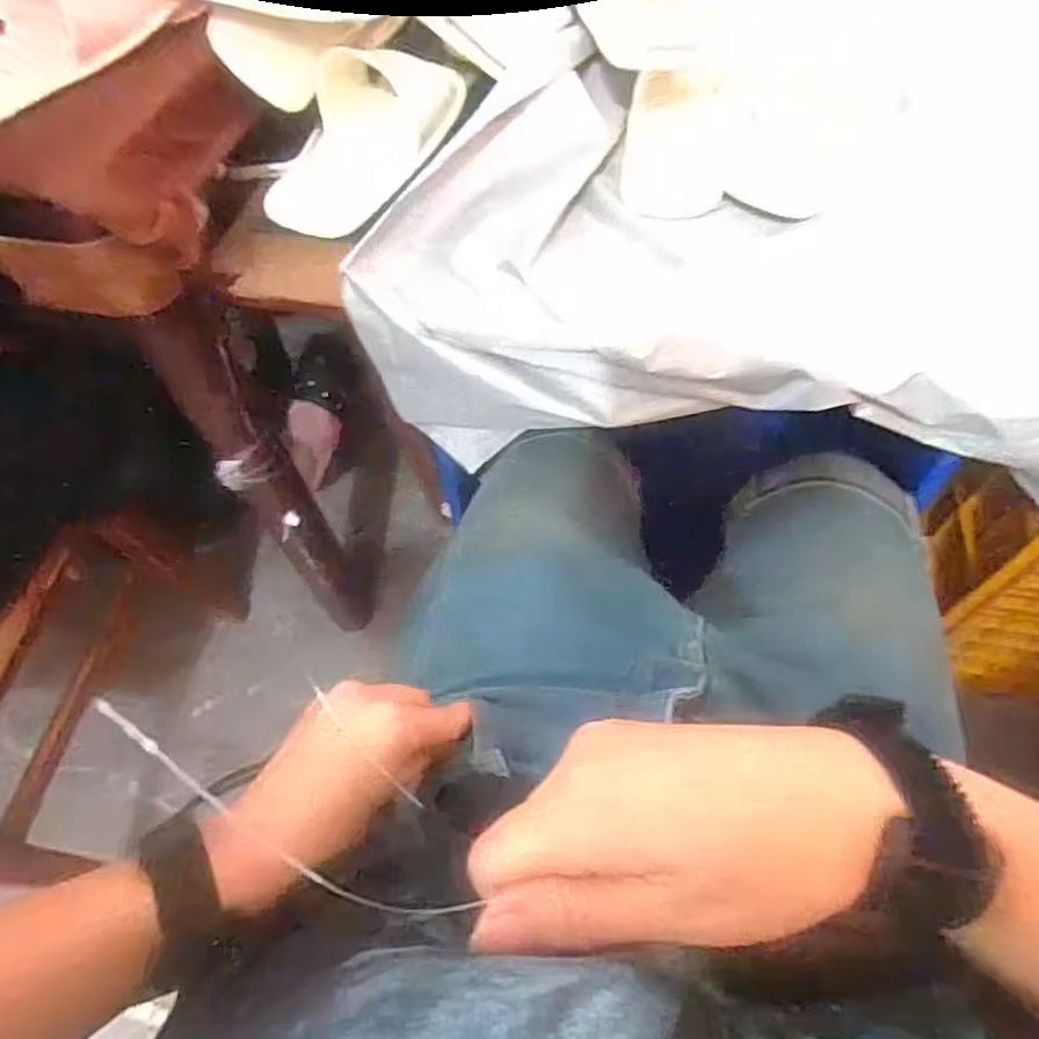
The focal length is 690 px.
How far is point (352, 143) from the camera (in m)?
0.54
